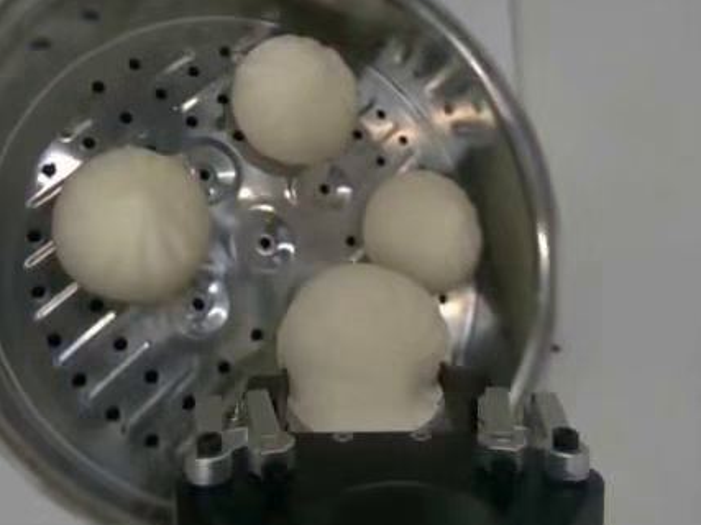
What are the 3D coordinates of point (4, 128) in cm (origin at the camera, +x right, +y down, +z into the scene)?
(-17.1, -6.6, 26.2)

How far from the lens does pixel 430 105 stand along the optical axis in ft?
1.13

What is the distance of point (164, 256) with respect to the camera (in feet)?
0.83

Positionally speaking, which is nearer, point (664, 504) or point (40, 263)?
point (40, 263)

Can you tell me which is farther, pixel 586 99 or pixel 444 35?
pixel 586 99

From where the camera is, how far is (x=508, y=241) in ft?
1.03

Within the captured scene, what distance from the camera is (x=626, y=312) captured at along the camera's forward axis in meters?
0.48

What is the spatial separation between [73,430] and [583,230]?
44.8 centimetres

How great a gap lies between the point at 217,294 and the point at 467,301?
5.81 inches

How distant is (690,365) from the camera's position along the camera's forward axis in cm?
47.9

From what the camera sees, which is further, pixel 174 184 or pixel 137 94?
pixel 137 94

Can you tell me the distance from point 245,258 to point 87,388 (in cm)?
10.4

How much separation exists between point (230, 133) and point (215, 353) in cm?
12.9

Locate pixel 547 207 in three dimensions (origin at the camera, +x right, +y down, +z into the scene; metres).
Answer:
(0.110, -0.031, 0.302)

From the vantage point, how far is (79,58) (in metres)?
0.29

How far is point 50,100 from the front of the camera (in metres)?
0.28

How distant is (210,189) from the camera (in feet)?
1.01

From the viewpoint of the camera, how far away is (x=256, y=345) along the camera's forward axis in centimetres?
29.8

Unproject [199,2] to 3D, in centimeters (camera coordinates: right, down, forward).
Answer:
(-8.9, -15.3, 31.4)

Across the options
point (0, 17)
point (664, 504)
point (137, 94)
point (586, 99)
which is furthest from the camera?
point (586, 99)

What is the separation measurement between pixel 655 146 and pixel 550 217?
0.968 ft

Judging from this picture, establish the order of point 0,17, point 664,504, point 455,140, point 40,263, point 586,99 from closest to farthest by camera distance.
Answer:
1. point 0,17
2. point 40,263
3. point 455,140
4. point 664,504
5. point 586,99

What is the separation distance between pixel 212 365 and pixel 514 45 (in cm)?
52.0
